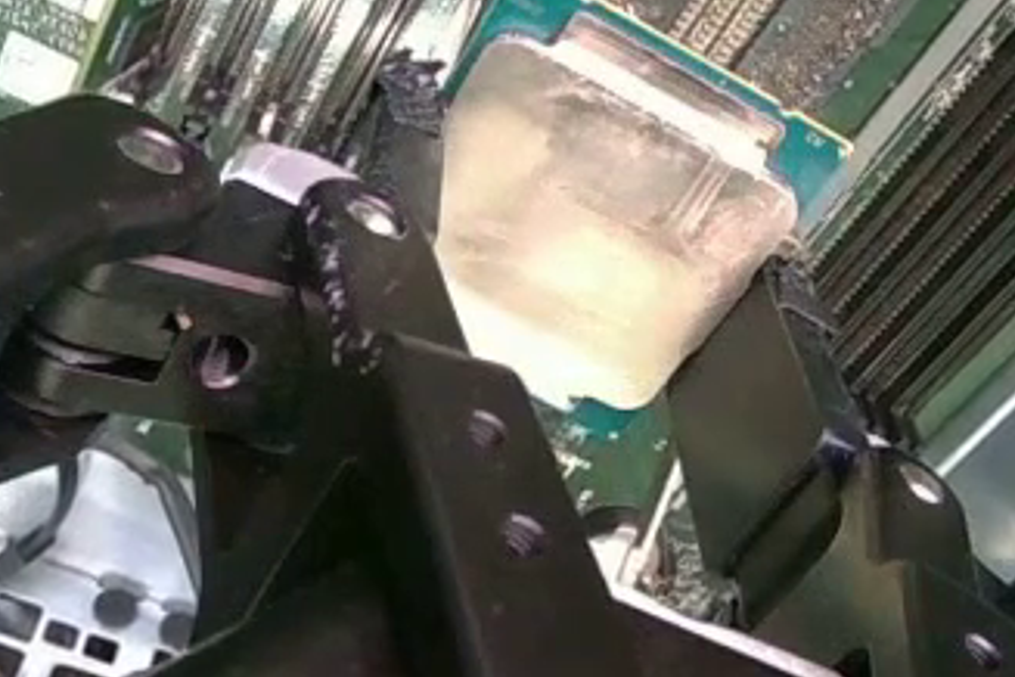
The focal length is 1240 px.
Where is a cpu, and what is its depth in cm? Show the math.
Position in the image: (616, 172)
Edge pixels: (444, 125), (737, 294)
Span in pixels = √((737 - 444)² + (294 - 125)²) = 338 px
True span ≈ 4.1 cm
Distance from the camera = focal length × true span / span in pixels = 1240 × 4.1 / 338 = 15.0 cm
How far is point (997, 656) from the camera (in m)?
0.09
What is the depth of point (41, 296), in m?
0.09
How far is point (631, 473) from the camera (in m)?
0.26
